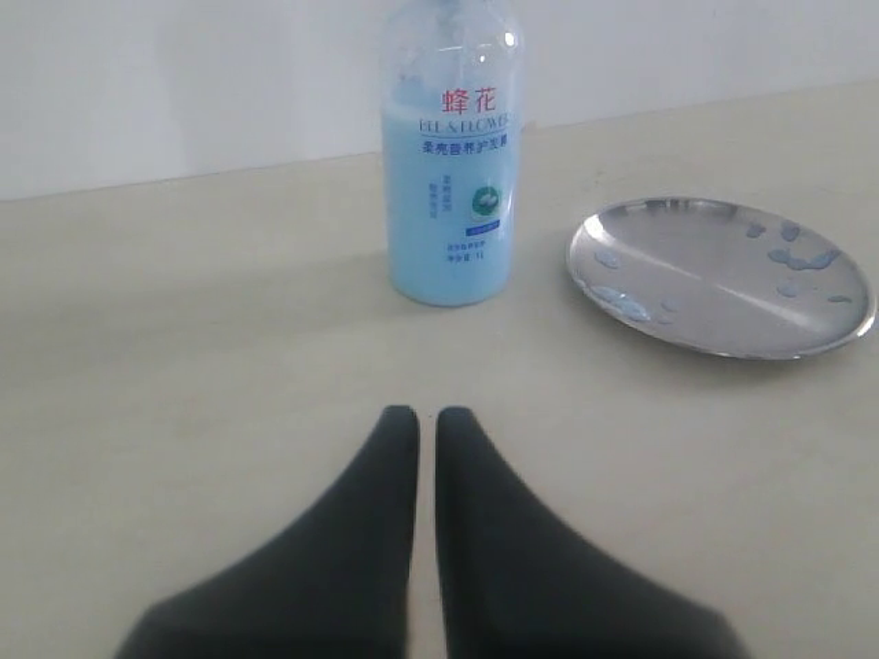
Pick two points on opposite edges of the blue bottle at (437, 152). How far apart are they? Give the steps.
Actual span ≈ 8.4 cm
Edges: (382, 151), (518, 154)
Span in pixels = √((518 - 382)² + (154 - 151)²) = 136 px
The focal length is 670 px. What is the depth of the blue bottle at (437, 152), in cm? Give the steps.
Depth = focal length · actual span / span in pixels = 670 · 8.4 / 136 = 41.4 cm
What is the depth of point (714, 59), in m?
0.75
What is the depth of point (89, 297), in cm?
47.5
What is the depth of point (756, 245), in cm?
51.9
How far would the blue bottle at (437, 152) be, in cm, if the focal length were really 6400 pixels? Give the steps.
Depth = focal length · actual span / span in pixels = 6400 · 8.4 / 136 = 395.3 cm
